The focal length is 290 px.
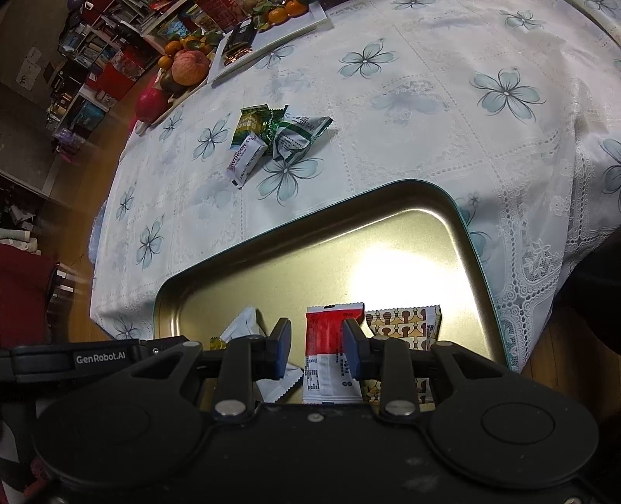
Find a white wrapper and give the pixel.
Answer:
(244, 330)

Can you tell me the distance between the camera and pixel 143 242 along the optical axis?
0.40m

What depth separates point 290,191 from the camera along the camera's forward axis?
28.8 centimetres

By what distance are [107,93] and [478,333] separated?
3458mm

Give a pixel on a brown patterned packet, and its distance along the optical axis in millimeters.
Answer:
[408,321], 190 millimeters

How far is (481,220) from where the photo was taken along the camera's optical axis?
215 mm

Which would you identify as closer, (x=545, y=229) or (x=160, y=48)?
(x=545, y=229)

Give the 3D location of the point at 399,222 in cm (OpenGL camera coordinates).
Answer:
(6.5, 2.6, -22.4)

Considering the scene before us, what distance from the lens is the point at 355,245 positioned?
9.29 inches

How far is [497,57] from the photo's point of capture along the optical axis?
0.23 meters

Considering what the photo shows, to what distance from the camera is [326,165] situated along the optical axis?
0.28 m

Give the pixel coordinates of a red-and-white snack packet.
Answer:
(330,349)

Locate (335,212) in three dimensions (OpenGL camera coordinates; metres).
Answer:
(0.014, 0.034, -0.226)

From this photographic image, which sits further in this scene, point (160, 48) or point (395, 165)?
point (160, 48)

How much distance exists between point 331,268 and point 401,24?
0.37m

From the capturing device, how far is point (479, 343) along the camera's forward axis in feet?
0.56

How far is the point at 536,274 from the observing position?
168mm

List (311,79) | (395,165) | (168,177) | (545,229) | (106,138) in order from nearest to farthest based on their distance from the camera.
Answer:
1. (545,229)
2. (395,165)
3. (311,79)
4. (168,177)
5. (106,138)

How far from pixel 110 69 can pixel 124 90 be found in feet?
1.03

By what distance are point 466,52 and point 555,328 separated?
447 mm
